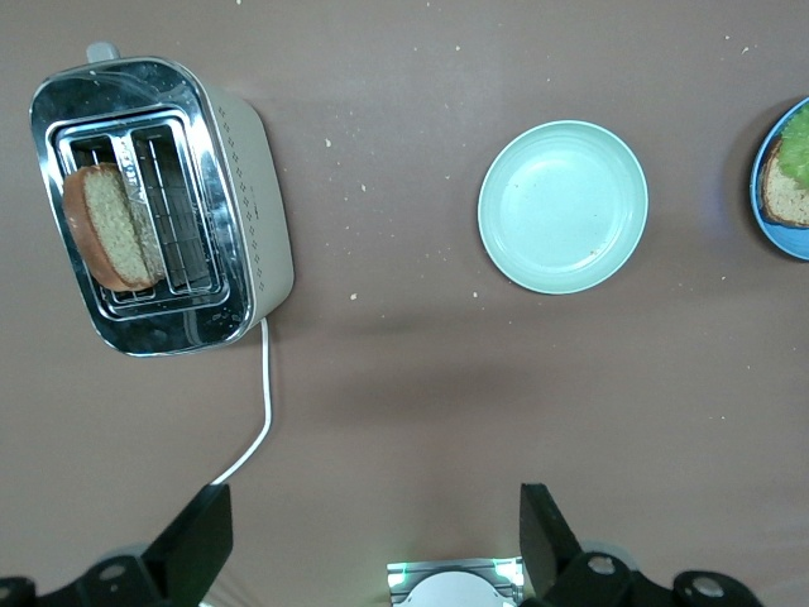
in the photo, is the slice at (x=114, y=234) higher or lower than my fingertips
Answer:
In the photo, the slice at (x=114, y=234) appears higher than the fingertips.
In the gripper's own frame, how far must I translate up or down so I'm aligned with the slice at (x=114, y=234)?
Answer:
Shift 4.0 in up.
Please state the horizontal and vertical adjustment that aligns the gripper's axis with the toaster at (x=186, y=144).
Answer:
You'd move 6.8 in left and 6.9 in up.
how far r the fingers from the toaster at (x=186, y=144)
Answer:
My estimate: 13.8 in.
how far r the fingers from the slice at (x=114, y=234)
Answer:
My estimate: 13.4 in.
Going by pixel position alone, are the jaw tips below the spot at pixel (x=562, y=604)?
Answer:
No.
